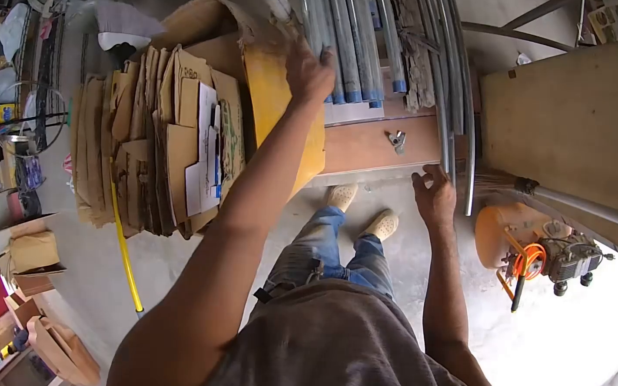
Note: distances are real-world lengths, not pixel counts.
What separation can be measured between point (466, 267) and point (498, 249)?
1.537ft

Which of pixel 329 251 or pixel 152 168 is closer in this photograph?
pixel 152 168

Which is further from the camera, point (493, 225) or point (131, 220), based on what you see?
point (493, 225)

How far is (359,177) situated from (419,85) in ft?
2.086

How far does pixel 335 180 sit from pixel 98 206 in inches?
38.06

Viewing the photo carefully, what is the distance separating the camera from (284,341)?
23.8 centimetres

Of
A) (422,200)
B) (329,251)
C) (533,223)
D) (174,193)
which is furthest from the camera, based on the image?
(533,223)

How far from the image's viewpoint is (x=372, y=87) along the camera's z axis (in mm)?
518

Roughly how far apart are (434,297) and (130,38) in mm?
810

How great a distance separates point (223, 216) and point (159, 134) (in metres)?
0.201

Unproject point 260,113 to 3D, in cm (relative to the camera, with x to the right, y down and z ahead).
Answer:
(-12.4, -20.4, 65.5)

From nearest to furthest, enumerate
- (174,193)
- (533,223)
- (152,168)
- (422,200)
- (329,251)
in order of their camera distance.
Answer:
(174,193)
(152,168)
(422,200)
(329,251)
(533,223)

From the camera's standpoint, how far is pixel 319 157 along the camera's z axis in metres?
1.047

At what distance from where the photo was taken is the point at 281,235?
146.6 cm

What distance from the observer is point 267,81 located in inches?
25.82

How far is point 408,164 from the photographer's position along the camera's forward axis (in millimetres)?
1112

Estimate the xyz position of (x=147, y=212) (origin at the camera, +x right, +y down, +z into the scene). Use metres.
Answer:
(-0.322, 0.039, 0.462)

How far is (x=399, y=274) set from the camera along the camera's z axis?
1.472 metres

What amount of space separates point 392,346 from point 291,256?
0.441 meters

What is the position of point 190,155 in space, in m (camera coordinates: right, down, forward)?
(-0.205, -0.064, 0.425)

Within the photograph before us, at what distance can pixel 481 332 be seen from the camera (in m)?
1.486

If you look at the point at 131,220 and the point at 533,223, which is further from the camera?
the point at 533,223

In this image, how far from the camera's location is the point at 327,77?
1.463 ft
